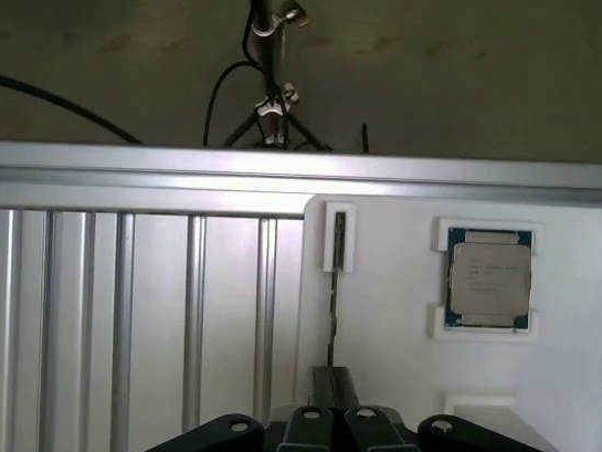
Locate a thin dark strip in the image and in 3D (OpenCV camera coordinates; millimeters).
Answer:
(334, 288), at (17, 33, 230)

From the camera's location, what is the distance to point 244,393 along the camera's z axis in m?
0.242

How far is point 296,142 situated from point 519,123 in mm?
613

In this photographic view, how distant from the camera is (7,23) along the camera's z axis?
1.074m

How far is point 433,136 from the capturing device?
1105 mm

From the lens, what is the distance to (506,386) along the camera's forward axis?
0.238 meters

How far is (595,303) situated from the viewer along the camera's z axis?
0.791ft

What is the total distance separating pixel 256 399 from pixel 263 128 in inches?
23.59

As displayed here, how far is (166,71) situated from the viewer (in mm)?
1084

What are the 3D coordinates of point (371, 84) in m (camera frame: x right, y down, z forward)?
(0.181, -0.362, 1.106)

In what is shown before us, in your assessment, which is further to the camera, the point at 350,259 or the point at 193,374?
the point at 193,374

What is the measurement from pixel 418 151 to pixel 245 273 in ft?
3.098

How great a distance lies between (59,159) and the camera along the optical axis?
0.236 m

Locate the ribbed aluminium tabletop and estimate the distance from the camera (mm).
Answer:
(111, 322), 238 mm

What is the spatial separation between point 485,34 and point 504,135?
0.272 m

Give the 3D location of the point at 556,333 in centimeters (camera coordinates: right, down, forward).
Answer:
(14.1, 5.9, 24.0)

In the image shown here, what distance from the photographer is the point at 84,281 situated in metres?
0.238

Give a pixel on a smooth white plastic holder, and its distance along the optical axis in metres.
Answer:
[387, 322], 0.237 metres

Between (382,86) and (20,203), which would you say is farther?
(382,86)

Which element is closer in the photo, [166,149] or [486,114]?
[166,149]
